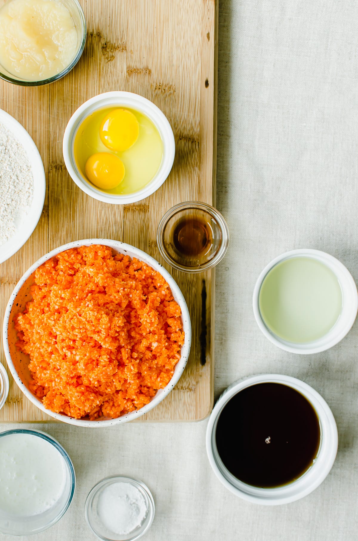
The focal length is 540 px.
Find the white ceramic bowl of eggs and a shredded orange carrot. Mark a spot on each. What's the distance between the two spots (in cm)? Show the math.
White ceramic bowl of eggs: pixel (106, 106), depth ≈ 43.1 cm
Shredded orange carrot: pixel (99, 333), depth ≈ 39.4 cm
Offset across the image ≈ 17.7 cm
Depth offset = 43.1 - 39.4 = 3.7 cm
Distance = √(offset across the image² + depth offset²) = √(17.7² + 3.7²) = 18.1 cm
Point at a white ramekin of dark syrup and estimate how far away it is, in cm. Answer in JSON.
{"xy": [271, 439], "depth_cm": 47.1}
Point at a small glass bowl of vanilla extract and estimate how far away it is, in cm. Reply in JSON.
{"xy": [192, 237], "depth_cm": 46.0}
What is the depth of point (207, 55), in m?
0.444
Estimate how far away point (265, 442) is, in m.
0.471
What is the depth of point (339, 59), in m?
0.487
